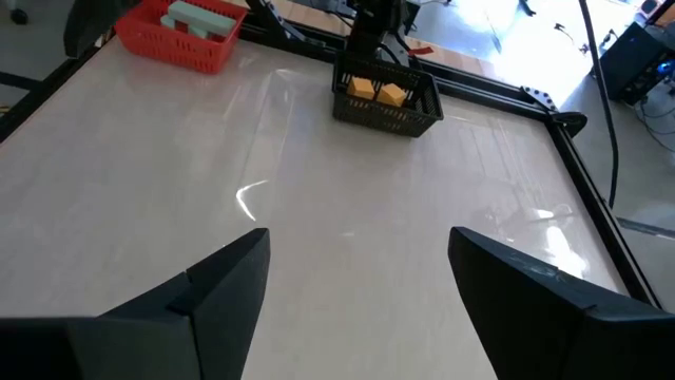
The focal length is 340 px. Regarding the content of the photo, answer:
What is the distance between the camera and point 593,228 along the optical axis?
1.557ft

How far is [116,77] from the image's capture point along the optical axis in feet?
1.41

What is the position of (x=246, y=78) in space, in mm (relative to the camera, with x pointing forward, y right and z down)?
(494, -129, -155)

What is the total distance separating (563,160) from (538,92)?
0.533 ft

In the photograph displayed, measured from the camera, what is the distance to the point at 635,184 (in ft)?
6.78

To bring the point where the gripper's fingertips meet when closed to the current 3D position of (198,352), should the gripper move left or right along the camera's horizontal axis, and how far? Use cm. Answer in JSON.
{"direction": "left", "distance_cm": 3.5}

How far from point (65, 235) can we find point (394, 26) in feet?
1.59

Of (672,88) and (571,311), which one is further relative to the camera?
(672,88)

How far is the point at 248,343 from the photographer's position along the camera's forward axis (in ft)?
0.29

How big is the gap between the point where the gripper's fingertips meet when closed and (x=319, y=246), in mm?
245

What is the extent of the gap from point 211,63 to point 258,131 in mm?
123

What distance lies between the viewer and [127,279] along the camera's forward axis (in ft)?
0.93

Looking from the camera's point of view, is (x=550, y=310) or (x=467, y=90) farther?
(x=467, y=90)

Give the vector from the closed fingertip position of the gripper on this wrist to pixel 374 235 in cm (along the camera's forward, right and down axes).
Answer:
(26.6, 3.3, 3.6)

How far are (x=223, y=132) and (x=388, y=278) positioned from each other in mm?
257

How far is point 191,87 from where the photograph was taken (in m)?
0.45

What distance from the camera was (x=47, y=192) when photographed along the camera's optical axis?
0.31 metres

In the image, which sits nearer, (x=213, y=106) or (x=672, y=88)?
(x=213, y=106)

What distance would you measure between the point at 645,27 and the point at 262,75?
3.49 meters

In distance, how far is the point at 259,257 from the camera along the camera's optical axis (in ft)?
0.30

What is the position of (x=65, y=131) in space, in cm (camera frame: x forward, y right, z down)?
(36.1, -28.8, -5.8)

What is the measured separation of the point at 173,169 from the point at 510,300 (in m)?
0.36

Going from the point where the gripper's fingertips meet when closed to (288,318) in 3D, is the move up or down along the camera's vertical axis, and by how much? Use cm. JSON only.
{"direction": "down", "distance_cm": 9.6}

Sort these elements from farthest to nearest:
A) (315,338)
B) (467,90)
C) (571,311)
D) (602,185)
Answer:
(602,185), (467,90), (315,338), (571,311)

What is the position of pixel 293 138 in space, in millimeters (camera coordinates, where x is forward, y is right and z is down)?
(439, -53, -60)

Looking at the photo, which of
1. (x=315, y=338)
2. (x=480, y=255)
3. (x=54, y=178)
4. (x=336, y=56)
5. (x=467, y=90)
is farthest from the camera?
(x=467, y=90)

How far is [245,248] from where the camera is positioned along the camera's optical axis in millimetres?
87
